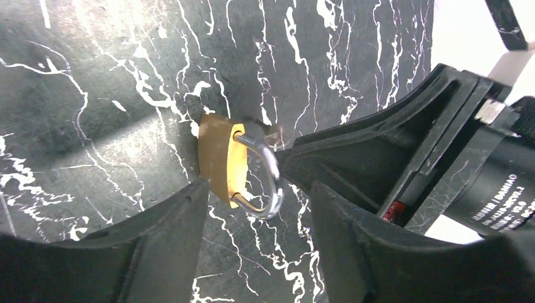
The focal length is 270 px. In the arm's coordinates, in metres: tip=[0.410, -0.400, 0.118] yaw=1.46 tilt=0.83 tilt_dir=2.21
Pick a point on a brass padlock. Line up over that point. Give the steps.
Brass padlock: at (225, 142)
Where the gripper would land: (182, 142)
Gap right in the picture ≈ 0.013 m
Gap up in the picture ≈ 0.009 m
Picture right, in the arm's axes = (cos(yaw), sin(yaw)) = (cos(1.46), sin(1.46)) = (0.111, 0.994)
Picture up, in the arm's axes = (-sin(yaw), cos(yaw)) = (-0.994, 0.111)
Move = gap right × picture right + gap up × picture up = 0.013 × (0.111, 0.994) + 0.009 × (-0.994, 0.111) = (-0.008, 0.014) m
Target = tip + move = (0.410, -0.400) + (-0.008, 0.014) = (0.402, -0.386) m
Distance to move = √((-0.008)² + 0.014²) = 0.016 m
Lined up before moving (within 0.02 m)? 0.016 < 0.02, so yes
